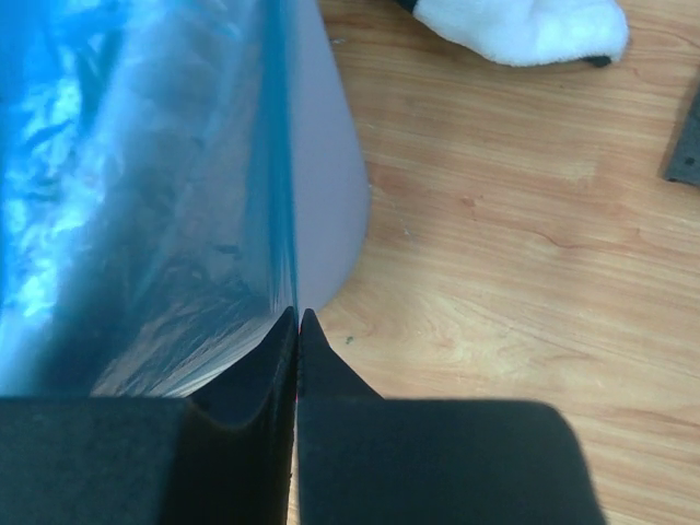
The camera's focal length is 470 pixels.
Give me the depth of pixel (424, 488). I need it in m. 0.030 meters
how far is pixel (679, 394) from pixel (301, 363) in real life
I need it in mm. 269 millimeters
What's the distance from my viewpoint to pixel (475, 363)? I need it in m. 0.298 meters
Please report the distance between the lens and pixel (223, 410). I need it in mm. 73 millimeters
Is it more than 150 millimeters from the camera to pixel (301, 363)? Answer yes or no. no
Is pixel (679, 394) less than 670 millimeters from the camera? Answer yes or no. yes
